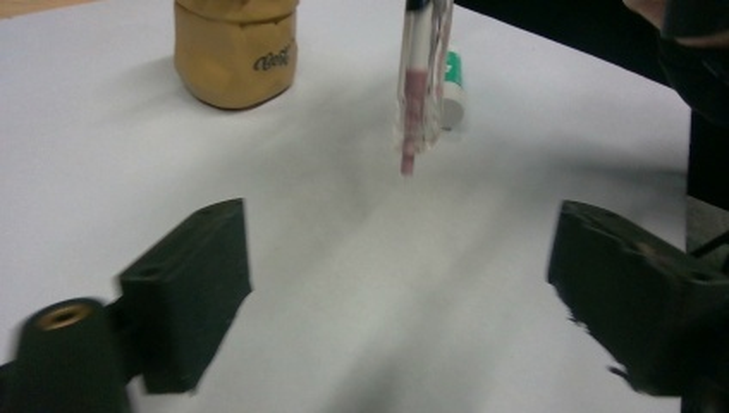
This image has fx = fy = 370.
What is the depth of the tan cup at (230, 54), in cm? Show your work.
Actual size ~ 7.8 cm
Edges: (176, 54), (296, 54)
Size in the image = 296 - 176 = 120 px
Distance = focal length * actual size / size in the image = 370 * 7.8 / 120 = 24.1 cm
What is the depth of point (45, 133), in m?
0.215
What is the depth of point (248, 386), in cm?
14.2
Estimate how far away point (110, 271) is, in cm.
16.5
